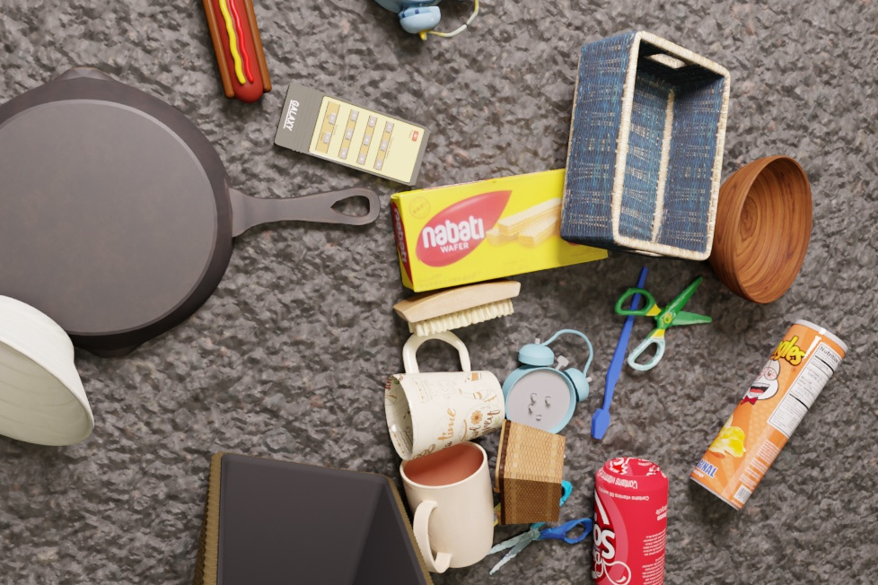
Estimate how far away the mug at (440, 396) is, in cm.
79.2
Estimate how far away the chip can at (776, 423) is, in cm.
89.8
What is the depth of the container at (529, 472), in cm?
79.2
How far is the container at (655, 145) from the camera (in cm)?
77.0
